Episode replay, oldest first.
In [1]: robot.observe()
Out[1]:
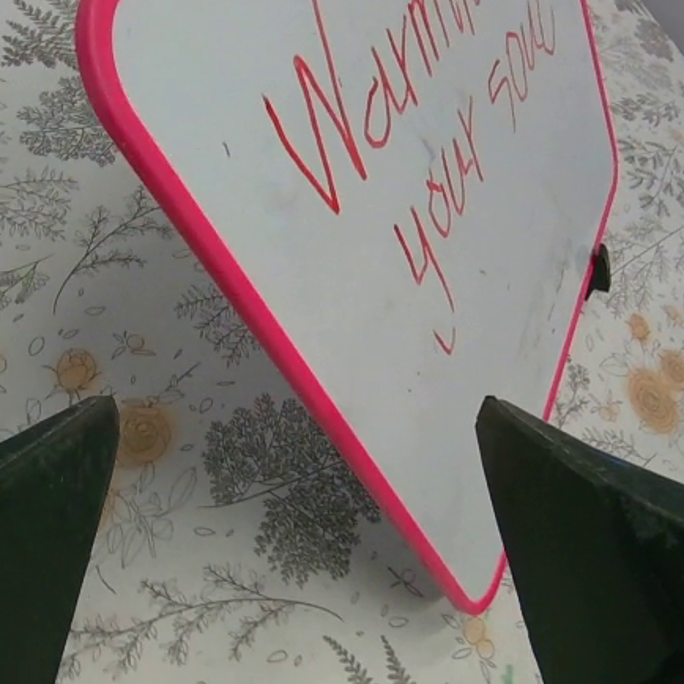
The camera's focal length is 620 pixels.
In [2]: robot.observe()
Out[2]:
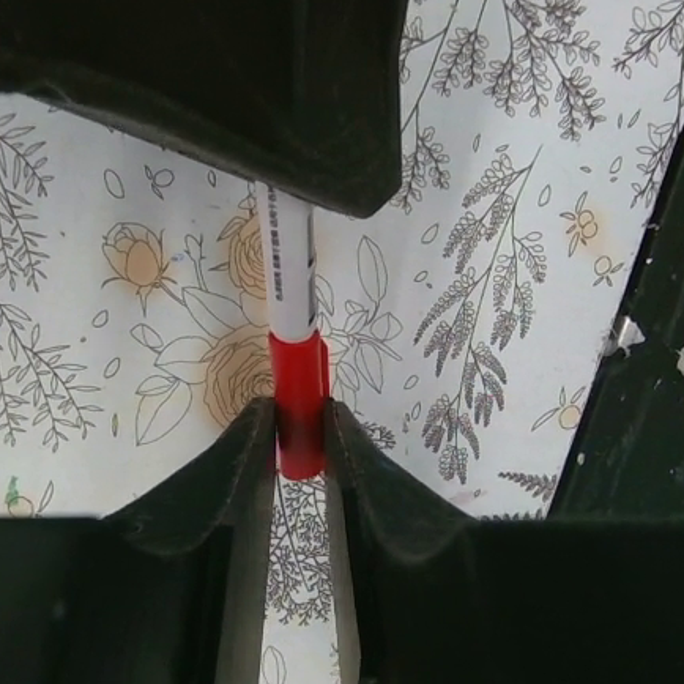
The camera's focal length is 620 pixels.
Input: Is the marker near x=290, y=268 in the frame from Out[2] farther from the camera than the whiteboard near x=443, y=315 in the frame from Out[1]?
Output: no
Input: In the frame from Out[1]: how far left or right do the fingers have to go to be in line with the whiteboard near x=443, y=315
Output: 55 millimetres to the right
